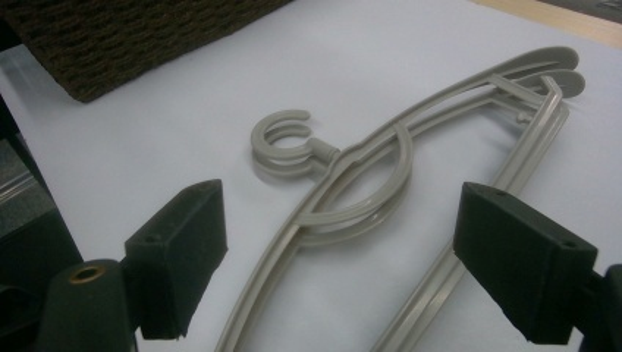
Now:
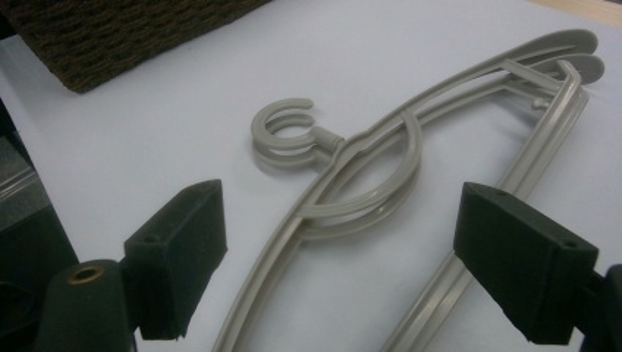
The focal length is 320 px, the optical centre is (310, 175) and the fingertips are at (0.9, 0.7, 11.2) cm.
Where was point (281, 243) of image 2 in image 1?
[279, 249]
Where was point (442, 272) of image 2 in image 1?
[430, 275]
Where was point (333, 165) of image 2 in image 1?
[329, 174]
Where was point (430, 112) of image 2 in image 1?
[421, 124]
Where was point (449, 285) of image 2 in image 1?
[437, 287]
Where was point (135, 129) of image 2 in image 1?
[138, 138]
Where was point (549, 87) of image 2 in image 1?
[532, 101]
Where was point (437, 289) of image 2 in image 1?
[426, 292]
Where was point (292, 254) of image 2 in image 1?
[290, 259]
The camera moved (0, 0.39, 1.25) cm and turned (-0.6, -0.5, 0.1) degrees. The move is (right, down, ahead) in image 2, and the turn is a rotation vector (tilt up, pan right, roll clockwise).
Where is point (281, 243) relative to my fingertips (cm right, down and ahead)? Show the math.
Same point in image 1: (279, 249)
Lens distortion: small
Without the rotation = (279, 249) rotated by (0.6, 0.5, -0.1) degrees = (282, 245)
Parallax in y = 245 - 243 = 2 px, too small to triangulate
Estimated depth ≈ 19.2 cm
Right of the camera = (x - centre x) * depth / focal length = (281 - 310) * 19.2 / 320 = -1.7 cm
Down from the camera = (y - centre y) * depth / focal length = (243 - 175) * 19.2 / 320 = 4.1 cm
From the fingertips = (right, down, depth) - fingertips = (-1.7, 4.1, 19.2) - (0.9, 0.7, 11.2) = (-2.6, 3.4, 8.0) cm
Would the fingertips close on that exact spot? no
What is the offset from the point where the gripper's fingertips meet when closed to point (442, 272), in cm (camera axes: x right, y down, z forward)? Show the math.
Same point in image 1: (430, 275)
Lens distortion: small
Without the rotation = (430, 275) rotated by (0.6, 0.5, -0.1) degrees = (433, 271)
Parallax in x = 433 - 442 = -9 px, too small to triangulate
Estimated depth ≈ 16.9 cm
Right of the camera = (x - centre x) * depth / focal length = (442 - 310) * 16.9 / 320 = 7.0 cm
Down from the camera = (y - centre y) * depth / focal length = (272 - 175) * 16.9 / 320 = 5.1 cm
From the fingertips = (right, down, depth) - fingertips = (7.0, 5.1, 16.9) - (0.9, 0.7, 11.2) = (6.1, 4.4, 5.7) cm
Would the fingertips close on that exact spot? no
